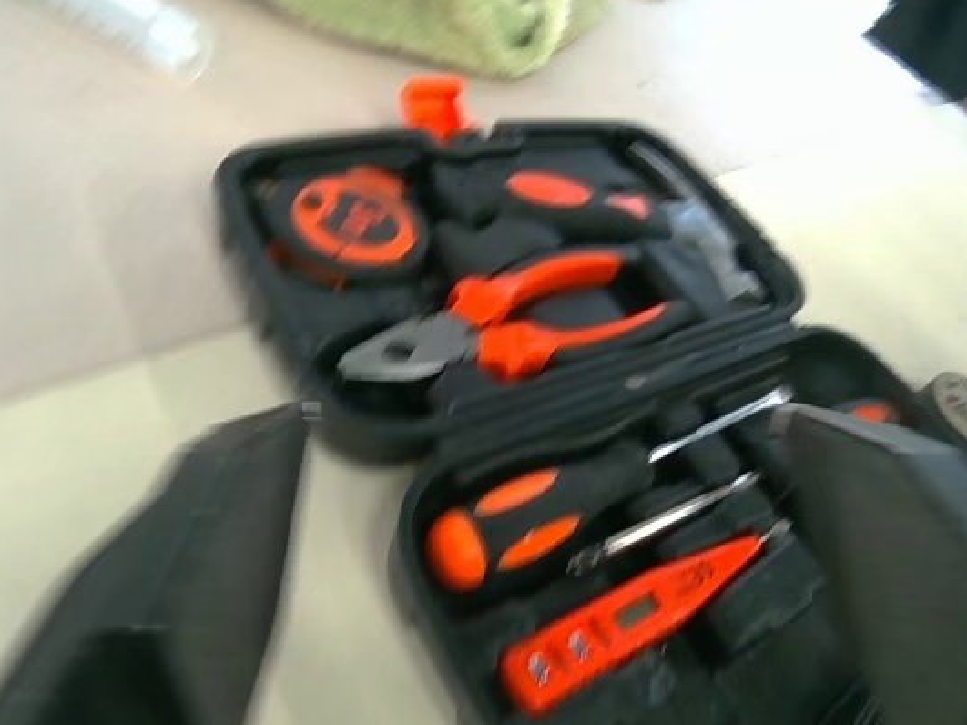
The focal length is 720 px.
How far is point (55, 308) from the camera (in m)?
0.22
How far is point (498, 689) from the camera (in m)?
0.18
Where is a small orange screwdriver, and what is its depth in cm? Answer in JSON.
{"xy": [634, 620], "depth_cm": 20.3}
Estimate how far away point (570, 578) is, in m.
0.22
